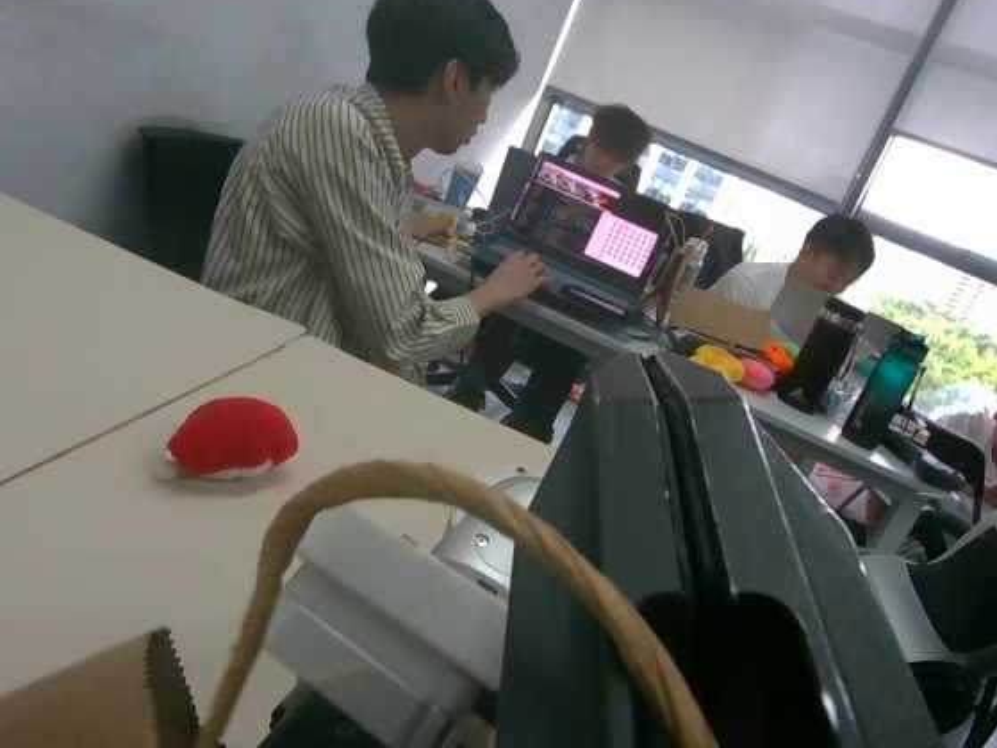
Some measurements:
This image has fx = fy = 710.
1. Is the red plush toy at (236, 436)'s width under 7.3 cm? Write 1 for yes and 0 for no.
1
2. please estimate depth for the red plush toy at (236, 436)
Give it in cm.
That's 44 cm.
